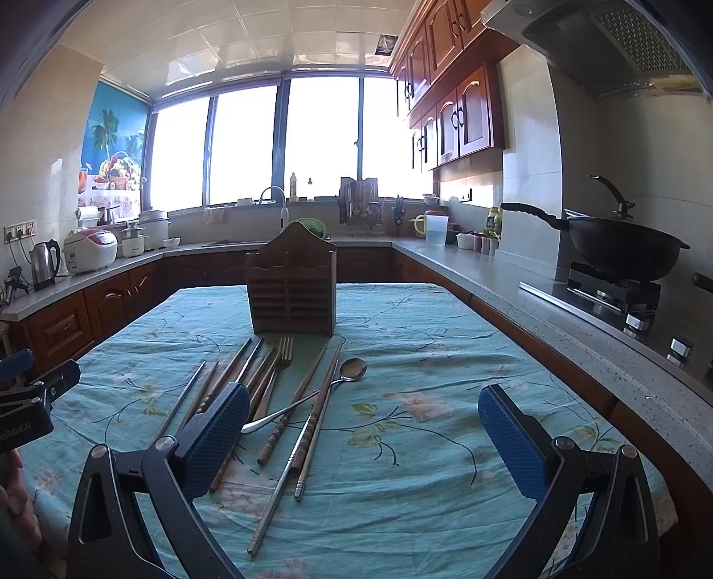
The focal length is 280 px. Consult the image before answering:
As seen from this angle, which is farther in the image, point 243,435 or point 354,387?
point 354,387

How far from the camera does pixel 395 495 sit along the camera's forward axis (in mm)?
171

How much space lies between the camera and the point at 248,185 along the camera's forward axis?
1974 mm

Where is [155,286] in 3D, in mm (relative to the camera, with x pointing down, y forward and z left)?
(-114, 1288, 1229)

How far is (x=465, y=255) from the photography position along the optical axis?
3.483ft

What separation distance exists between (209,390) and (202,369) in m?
0.06

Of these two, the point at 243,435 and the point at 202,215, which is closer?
the point at 243,435

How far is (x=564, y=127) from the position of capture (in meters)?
0.52

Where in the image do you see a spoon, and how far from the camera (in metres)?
[351, 369], 0.335 metres

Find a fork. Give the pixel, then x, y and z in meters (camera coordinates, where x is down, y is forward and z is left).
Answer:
[279,364], at (0.082, 0.357, 0.113)

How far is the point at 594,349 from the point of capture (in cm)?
26.1

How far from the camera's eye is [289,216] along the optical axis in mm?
1895

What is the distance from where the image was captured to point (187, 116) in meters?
1.65

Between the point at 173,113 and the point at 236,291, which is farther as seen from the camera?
the point at 173,113

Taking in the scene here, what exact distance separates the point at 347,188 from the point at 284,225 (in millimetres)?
496

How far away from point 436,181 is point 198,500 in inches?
94.98

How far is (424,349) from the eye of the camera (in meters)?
0.40

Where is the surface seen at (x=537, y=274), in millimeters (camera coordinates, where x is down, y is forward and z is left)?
(-99, 745, -558)

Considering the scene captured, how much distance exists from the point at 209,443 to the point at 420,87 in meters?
1.79
